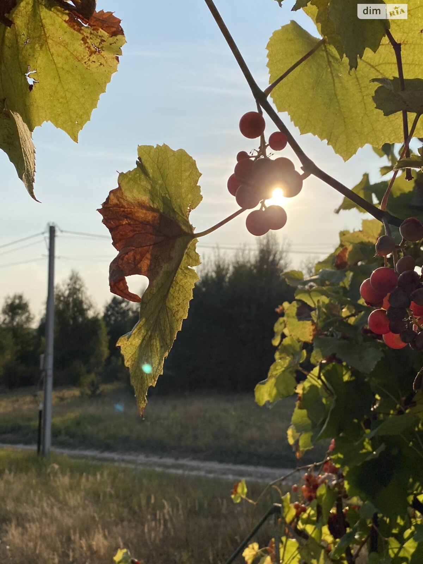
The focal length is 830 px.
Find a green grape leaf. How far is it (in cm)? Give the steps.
Pixel: (153, 253)
Edges: (141, 411), (162, 145)
Size in the image = √((162 − 141)² + (411 − 145)²) = 267 px
Actual size ≈ 15.6 cm
Distance = focal length × actual size ÷ size in the image = 830 × 15.6 ÷ 267 = 48.5 cm
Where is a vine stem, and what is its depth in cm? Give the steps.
Pixel: (403, 88)
Edges: (387, 29), (411, 179)
Size in the image = √((411 − 387)² + (179 − 29)²) = 152 px
Actual size ≈ 8.4 cm
Distance = focal length × actual size ÷ size in the image = 830 × 8.4 ÷ 152 = 45.9 cm
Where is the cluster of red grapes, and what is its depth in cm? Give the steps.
Pixel: (262, 178)
Edges: (256, 111), (265, 232)
Size in the image = √((265 − 256)² + (232 − 111)²) = 121 px
Actual size ≈ 6.9 cm
Distance = focal length × actual size ÷ size in the image = 830 × 6.9 ÷ 121 = 47.3 cm
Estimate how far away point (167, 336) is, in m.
0.482
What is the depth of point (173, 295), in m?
0.494
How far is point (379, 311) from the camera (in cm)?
47.5
